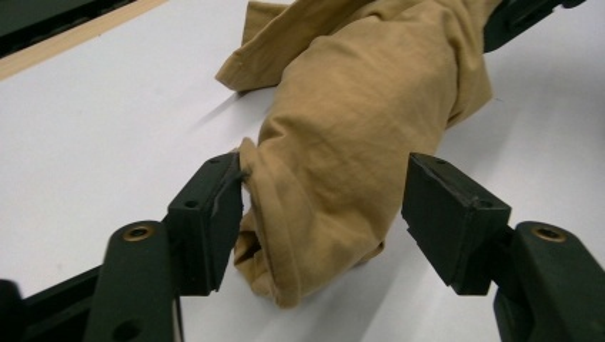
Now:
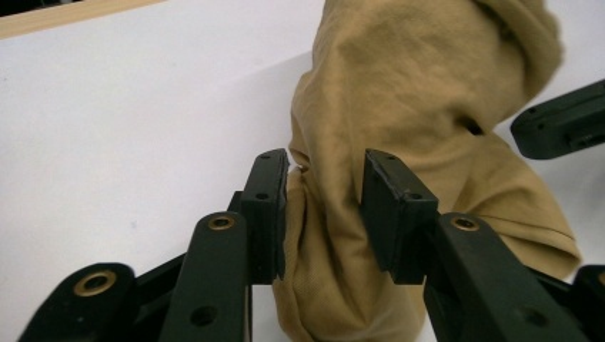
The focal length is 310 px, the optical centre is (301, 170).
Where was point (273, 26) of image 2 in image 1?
[172, 54]
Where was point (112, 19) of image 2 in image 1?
[13, 80]
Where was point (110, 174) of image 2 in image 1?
[32, 228]
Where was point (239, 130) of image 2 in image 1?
[148, 159]
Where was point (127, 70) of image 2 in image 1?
[36, 127]
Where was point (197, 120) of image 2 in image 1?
[109, 159]
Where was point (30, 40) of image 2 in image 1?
out of view
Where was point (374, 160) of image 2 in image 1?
on the gripper
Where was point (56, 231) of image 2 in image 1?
out of view
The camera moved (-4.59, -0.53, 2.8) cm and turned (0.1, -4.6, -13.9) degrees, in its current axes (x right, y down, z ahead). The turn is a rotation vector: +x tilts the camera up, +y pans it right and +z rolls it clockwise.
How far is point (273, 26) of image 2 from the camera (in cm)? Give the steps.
Match in image 1: (172, 54)
Lens distortion: small
Corrected for the turn = (172, 54) rotated by (-0.1, 4.6, 13.9) degrees = (230, 34)
Parallax in x = 230 - 273 = -43 px
Pixels from centre = 230 - 301 = -71 px
Depth = (focal length · move right - pixels from centre · move ahead) / parallax = (310 · (-4.59) - (-71) · 2.8) / (-43) = (-1422.9 - (-198.8)) / (-43) = -1224.1 / (-43) = 28.5 cm
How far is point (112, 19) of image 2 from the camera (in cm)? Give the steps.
Match in image 1: (13, 80)
Lens distortion: small
Corrected for the turn = (13, 80) rotated by (-0.1, 4.6, 13.9) degrees = (83, 27)
Parallax in x = 83 - 112 = -29 px
Pixels from centre = 83 - 301 = -218 px
Depth = (focal length · move right - pixels from centre · move ahead) / parallax = (310 · (-4.59) - (-218) · 2.8) / (-29) = (-1422.9 - (-610.4)) / (-29) = -812.5 / (-29) = 28.0 cm
